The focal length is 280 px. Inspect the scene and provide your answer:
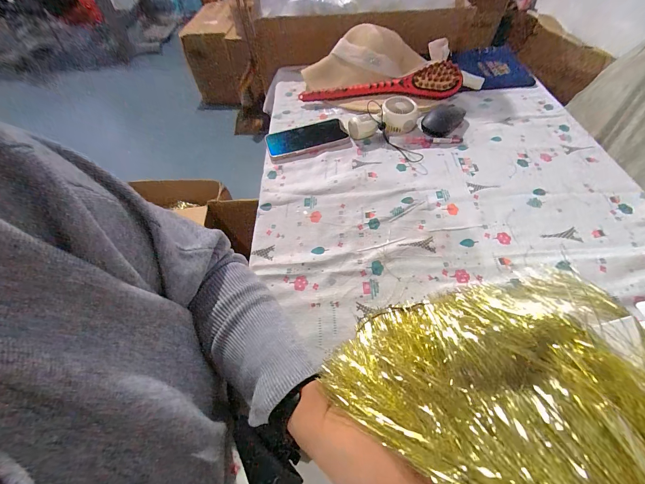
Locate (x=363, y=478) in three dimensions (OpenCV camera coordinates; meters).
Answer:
(0.026, 0.147, 0.175)

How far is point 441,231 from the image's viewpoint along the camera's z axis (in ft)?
1.349

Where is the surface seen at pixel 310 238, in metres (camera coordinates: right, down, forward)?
(-0.018, -0.005, 0.417)

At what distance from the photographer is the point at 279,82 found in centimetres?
72.1

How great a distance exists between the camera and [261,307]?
28.0cm

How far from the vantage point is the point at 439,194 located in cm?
45.1

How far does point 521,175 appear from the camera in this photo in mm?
468

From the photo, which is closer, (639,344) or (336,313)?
(639,344)

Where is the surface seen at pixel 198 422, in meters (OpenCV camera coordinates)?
(-0.096, 0.140, 0.218)

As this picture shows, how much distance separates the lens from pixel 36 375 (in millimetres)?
145

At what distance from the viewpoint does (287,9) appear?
0.699 meters

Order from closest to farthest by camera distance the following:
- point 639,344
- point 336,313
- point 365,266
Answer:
point 639,344 → point 336,313 → point 365,266

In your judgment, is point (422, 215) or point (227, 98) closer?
point (422, 215)

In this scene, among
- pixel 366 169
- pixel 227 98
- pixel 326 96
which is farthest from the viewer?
pixel 227 98

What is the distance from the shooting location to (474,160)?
1.609 feet

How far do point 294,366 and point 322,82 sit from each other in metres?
0.675

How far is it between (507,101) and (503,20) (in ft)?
2.304

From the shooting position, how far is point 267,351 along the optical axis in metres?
0.244

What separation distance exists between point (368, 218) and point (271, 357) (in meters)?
0.259

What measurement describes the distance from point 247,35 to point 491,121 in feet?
6.463

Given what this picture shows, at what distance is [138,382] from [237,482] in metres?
0.151

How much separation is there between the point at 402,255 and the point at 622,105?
0.784 m

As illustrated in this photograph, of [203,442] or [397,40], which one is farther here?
[397,40]
